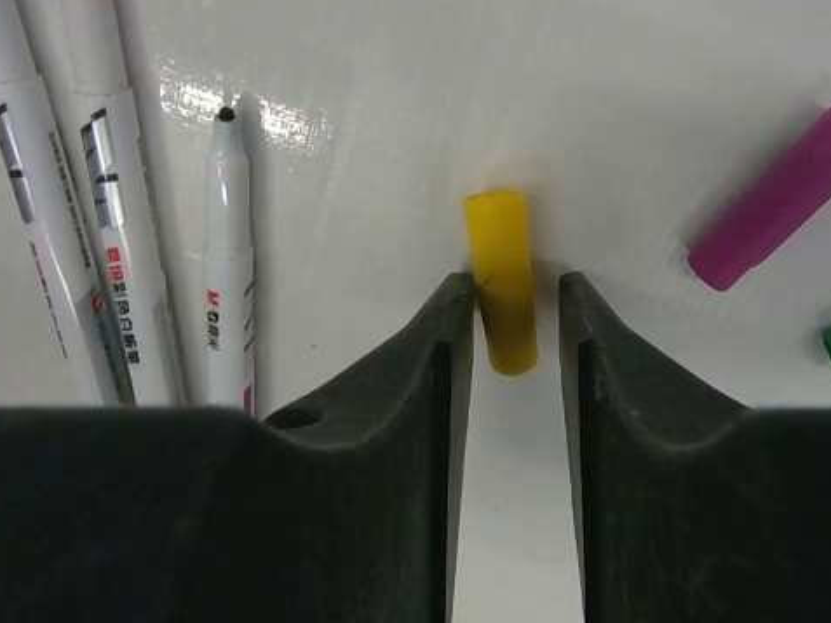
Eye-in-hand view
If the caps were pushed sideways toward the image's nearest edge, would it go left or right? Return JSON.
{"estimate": "right"}

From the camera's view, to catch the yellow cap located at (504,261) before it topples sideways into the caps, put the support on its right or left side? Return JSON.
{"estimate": "right"}

